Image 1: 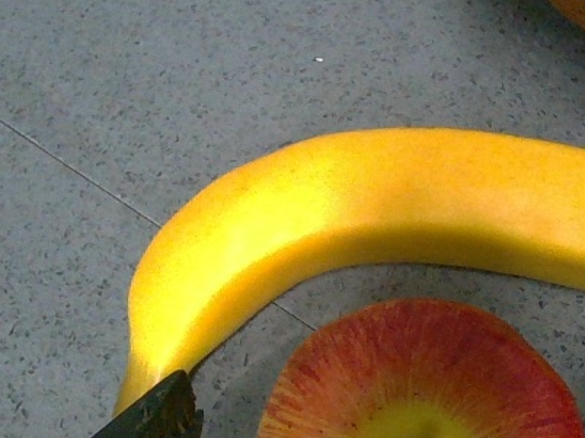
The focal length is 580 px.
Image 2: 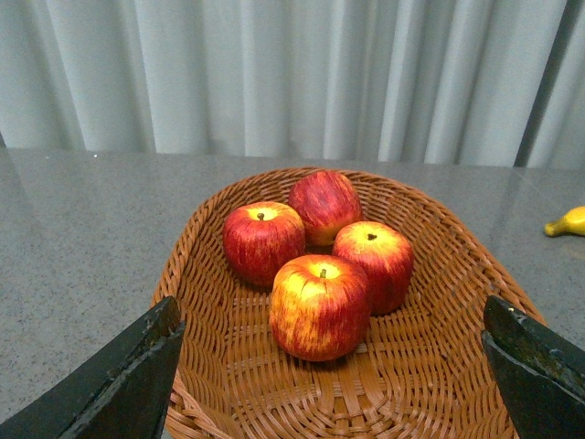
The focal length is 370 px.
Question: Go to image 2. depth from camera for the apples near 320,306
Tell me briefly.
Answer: Approximately 22.6 cm.

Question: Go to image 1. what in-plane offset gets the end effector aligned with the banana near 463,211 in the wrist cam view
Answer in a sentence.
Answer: You'd go 1.5 cm right and 0.3 cm up.

